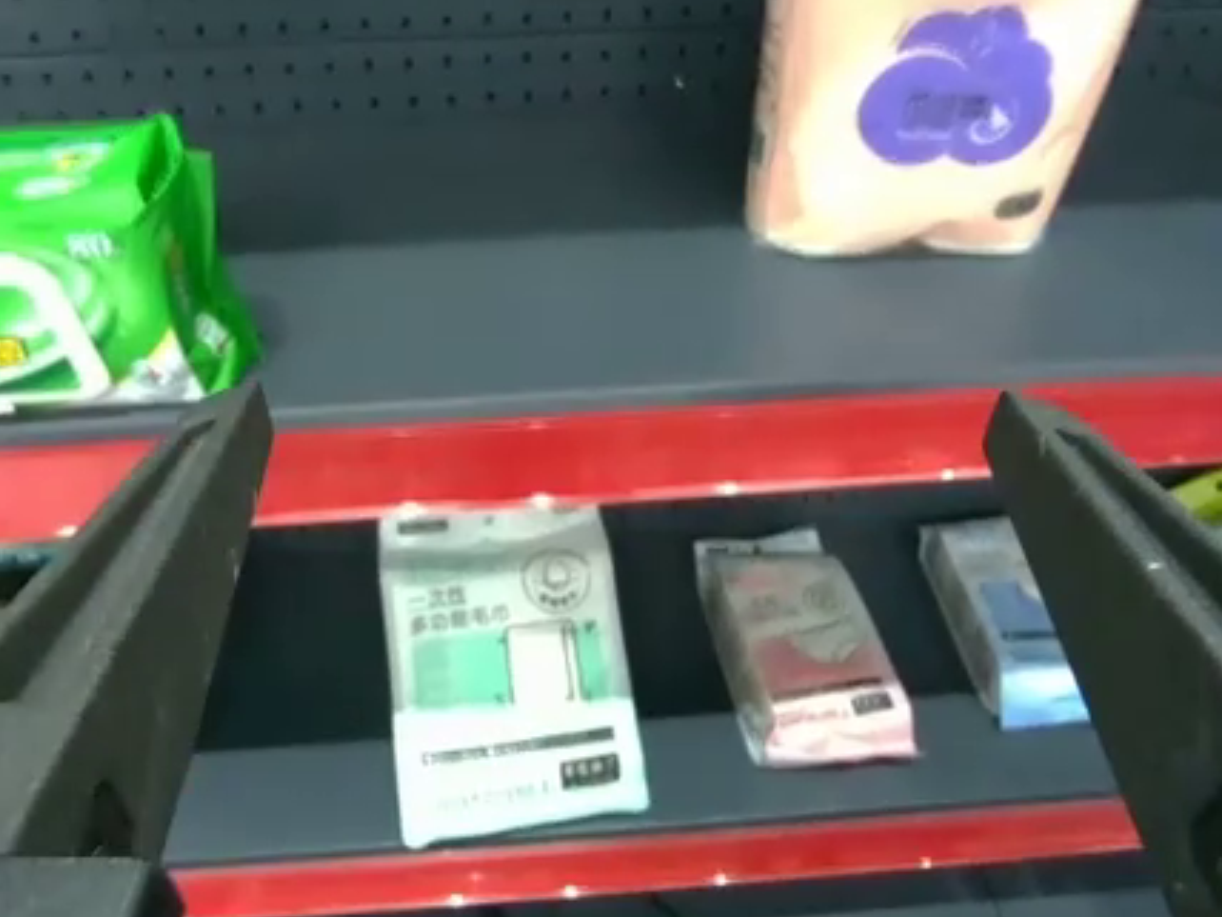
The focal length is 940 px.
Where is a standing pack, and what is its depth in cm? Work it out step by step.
Position in the image: (952, 89)
Opposite edges: (758, 92), (1103, 92)
Size in pixels = 1103 − 758 = 345 px
Real size ≈ 15.0 cm
Distance = focal length × real size / size in pixels = 940 × 15.0 / 345 = 40.9 cm
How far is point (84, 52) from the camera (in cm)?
58.5
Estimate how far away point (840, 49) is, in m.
0.404
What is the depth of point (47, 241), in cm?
33.6
